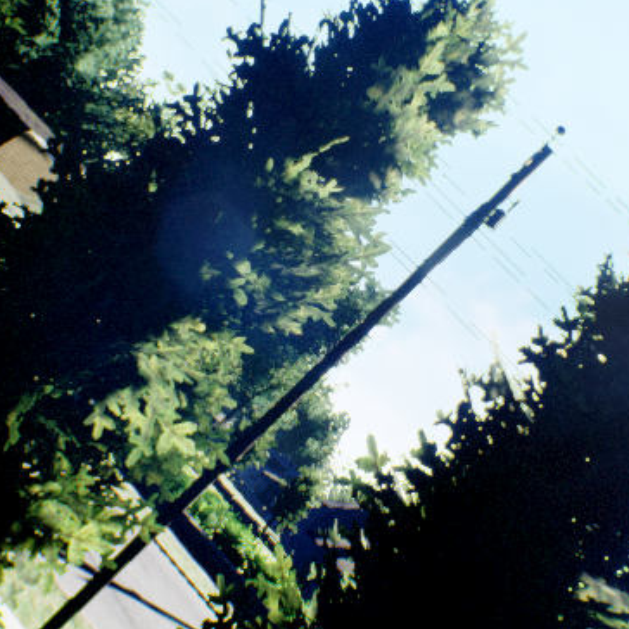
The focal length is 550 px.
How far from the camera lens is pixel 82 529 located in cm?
532

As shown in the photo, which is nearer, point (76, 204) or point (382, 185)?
point (76, 204)

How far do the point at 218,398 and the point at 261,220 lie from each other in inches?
91.0

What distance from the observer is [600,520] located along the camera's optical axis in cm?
637

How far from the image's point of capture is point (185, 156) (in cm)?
603

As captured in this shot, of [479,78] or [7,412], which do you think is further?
[479,78]

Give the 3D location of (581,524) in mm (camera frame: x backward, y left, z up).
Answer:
(-6116, -2923, -2246)

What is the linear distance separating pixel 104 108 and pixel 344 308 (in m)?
40.3

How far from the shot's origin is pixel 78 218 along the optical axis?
5.78 m

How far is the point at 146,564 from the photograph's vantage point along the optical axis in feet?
53.0

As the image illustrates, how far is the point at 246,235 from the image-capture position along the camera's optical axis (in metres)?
5.92

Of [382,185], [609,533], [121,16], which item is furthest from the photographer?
[121,16]

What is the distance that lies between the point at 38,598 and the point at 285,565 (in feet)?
14.3

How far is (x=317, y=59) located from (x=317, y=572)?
600cm

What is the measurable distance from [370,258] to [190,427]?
285 centimetres

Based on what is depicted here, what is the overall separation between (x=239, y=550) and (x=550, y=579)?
1887cm

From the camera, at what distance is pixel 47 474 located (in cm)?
596

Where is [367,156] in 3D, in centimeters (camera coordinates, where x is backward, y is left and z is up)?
(-700, -70, 209)

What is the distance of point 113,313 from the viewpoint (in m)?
6.69

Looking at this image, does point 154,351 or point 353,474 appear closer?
point 154,351

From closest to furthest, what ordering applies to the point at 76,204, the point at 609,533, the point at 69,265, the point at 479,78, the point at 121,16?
the point at 69,265
the point at 76,204
the point at 609,533
the point at 479,78
the point at 121,16

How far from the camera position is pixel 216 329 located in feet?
22.4

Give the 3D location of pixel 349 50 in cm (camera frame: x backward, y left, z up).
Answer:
(-726, -49, 366)
